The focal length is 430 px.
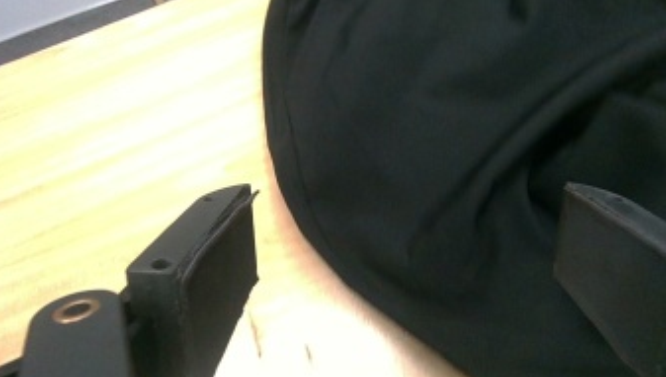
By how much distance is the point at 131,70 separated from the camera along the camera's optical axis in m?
0.314

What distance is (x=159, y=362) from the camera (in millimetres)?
71

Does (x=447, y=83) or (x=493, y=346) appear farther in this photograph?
(x=447, y=83)

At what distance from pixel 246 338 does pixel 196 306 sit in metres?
0.145

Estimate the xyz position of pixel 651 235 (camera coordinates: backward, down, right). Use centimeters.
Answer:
(-7.2, 0.8, 5.6)

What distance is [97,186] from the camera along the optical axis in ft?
0.872

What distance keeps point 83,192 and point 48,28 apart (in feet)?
4.342

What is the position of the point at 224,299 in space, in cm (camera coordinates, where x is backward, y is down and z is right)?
(-8.4, 2.1, -2.1)

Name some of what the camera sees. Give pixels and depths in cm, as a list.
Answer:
- shorts [534, 147]: 20.9 cm

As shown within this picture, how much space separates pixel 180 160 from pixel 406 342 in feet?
0.551

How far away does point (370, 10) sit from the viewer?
27.3 cm

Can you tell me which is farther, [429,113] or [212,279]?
[429,113]

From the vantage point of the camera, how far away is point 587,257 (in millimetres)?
88

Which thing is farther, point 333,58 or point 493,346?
point 333,58

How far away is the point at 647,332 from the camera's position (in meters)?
0.071

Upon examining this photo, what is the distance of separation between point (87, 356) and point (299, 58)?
241 millimetres

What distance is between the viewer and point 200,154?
0.868 feet

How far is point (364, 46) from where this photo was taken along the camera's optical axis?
261 millimetres
